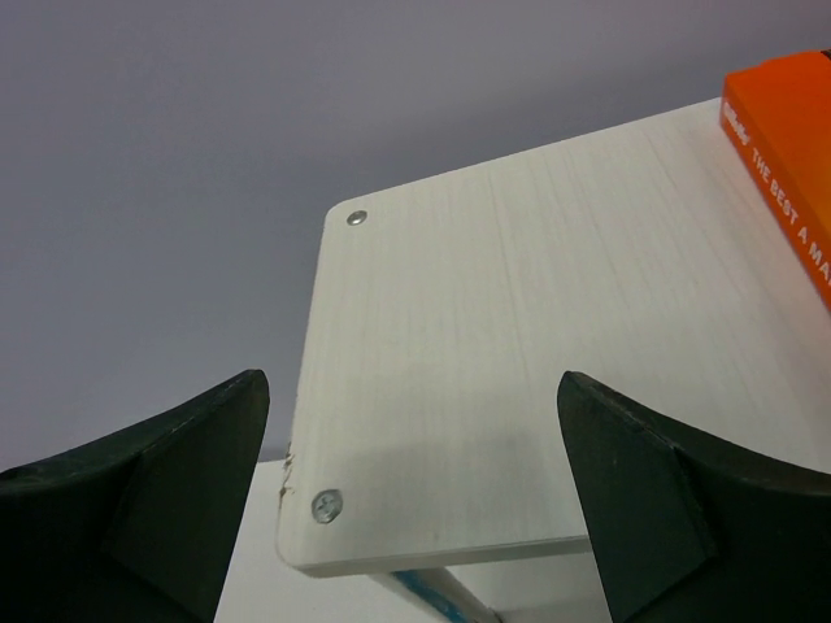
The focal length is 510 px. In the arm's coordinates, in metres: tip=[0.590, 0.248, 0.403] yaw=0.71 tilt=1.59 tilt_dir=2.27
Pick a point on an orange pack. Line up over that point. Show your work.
Orange pack: pixel (777, 100)
Spot straight below the gripper: (446, 444)
Error right in the image ≈ 0.152 m
Error up in the image ≈ 0.114 m
Image right, in the arm's axes = (cos(yaw), sin(yaw)) = (cos(0.71), sin(0.71)) = (0.758, 0.652)
Image up, in the arm's axes = (-sin(yaw), cos(yaw)) = (-0.652, 0.758)
Move = error right × image right + error up × image up = 0.152 × (0.758, 0.652) + 0.114 × (-0.652, 0.758) = (0.041, 0.186) m
Goal = tip + move = (0.590, 0.248) + (0.041, 0.186) = (0.631, 0.434) m
Distance to move = √(0.041² + 0.186²) = 0.190 m
Already lined up (within 0.02 m)? 0.190 ≥ 0.02, so no
